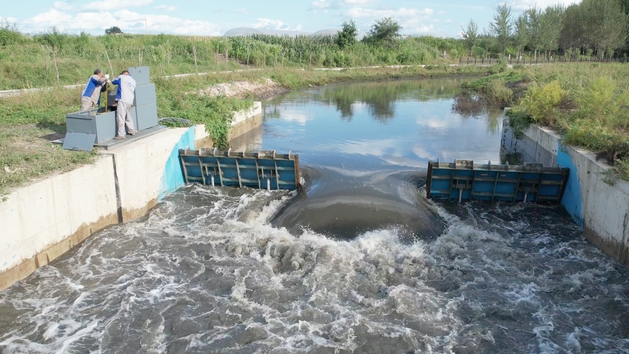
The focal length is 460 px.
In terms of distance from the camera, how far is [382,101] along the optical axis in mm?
30988

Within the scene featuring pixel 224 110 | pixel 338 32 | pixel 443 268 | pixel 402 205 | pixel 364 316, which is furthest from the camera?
pixel 338 32

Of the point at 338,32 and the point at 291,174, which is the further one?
the point at 338,32

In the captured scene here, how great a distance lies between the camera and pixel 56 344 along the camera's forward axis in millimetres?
6789

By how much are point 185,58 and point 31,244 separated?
28351 mm

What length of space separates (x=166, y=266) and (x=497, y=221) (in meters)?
7.78

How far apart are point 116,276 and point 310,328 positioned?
4.00 m

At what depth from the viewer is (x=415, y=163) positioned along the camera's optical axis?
15789mm

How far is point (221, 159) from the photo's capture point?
13.3 meters

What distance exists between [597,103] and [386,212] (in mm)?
6684

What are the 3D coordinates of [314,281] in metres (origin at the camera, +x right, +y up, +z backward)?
(0.00, -1.92, -8.53)

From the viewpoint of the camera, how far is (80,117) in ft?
35.5

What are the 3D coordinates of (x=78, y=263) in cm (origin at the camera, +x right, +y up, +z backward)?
(-458, -169, -896)

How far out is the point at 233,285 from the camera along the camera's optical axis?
27.6ft

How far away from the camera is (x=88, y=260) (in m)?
9.11

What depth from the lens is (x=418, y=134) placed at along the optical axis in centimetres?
2047

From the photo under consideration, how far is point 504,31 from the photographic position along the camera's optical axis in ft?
185

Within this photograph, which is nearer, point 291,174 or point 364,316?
point 364,316

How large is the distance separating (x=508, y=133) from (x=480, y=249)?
8970 millimetres

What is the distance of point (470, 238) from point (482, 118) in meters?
16.0

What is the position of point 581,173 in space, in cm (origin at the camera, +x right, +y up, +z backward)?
(638, 9, -1111)

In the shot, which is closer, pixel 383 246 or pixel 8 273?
pixel 8 273

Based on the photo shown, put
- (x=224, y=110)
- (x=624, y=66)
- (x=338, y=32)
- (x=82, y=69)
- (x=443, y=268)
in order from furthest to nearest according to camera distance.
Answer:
(x=338, y=32)
(x=624, y=66)
(x=82, y=69)
(x=224, y=110)
(x=443, y=268)
